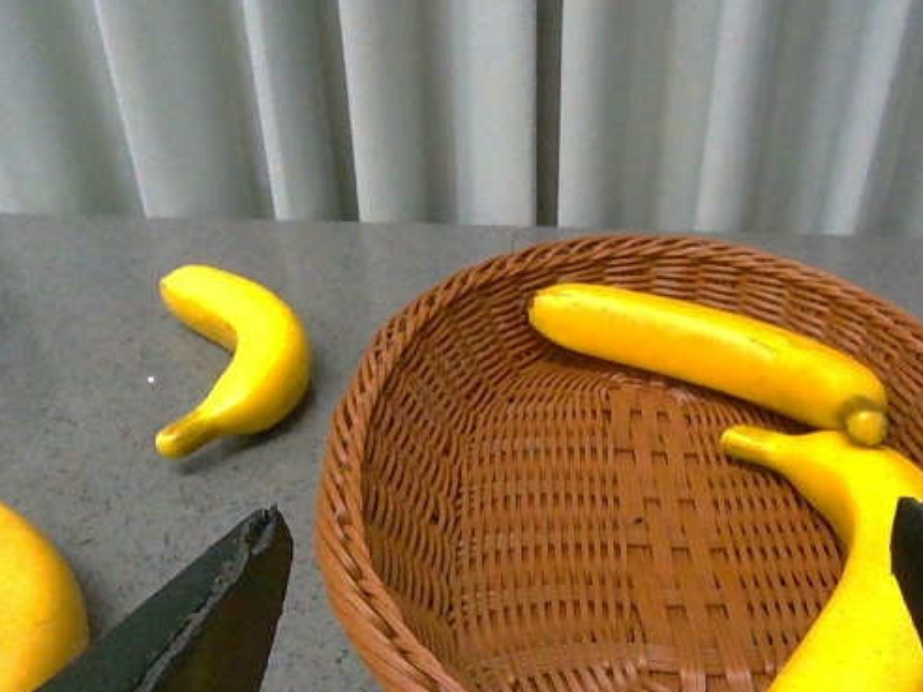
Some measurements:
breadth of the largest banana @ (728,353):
1.5 inches.
